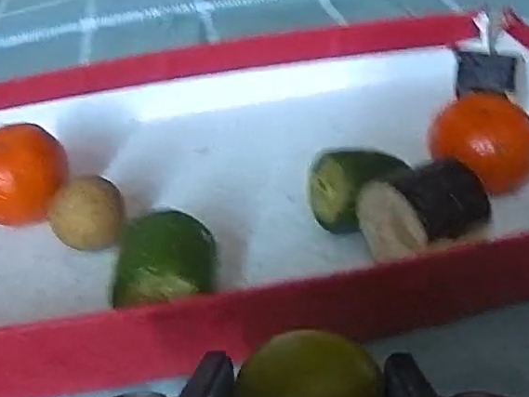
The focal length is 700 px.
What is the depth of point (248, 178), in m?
0.295
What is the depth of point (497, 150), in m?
0.261
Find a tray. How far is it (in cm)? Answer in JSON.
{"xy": [214, 132], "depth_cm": 33.0}
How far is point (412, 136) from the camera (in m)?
0.323
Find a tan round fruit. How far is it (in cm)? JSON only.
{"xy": [85, 212], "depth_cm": 24.0}
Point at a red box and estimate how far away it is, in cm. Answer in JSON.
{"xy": [89, 350], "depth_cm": 18.4}
